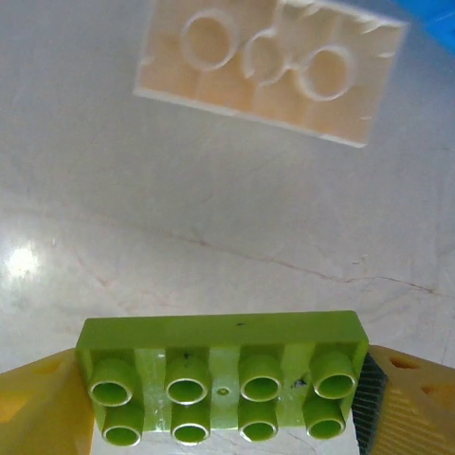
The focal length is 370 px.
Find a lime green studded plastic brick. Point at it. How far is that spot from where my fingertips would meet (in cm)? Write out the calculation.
Where the fingertips would meet: pixel (225, 369), depth: about 9.3 cm
Lime green studded plastic brick: pixel (189, 376), depth: about 7.5 cm
Forward = object depth - fingertip depth = 7.5 - 9.3 = -1.8 cm
Right of the fingertips: about -0.8 cm
Down from the fingertips: about -0.5 cm
Distance = sqrt(forward^2 + right^2 + down^2) = sqrt((-1.8)^2 + (-0.8)^2 + (-0.5)^2) = 2.0 cm
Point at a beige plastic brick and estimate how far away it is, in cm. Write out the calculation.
Location: (298, 65)
Edge pixels: (149, 28), (385, 84)
Size in pixels = sqrt((385 - 149)^2 + (84 - 28)^2) = 243 px
Actual size: about 6.3 cm
Distance = focal length * actual size / size in pixels = 370 * 6.3 / 243 = 9.6 cm
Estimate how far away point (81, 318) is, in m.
0.142
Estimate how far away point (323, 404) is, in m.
0.087
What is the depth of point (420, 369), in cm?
7.6
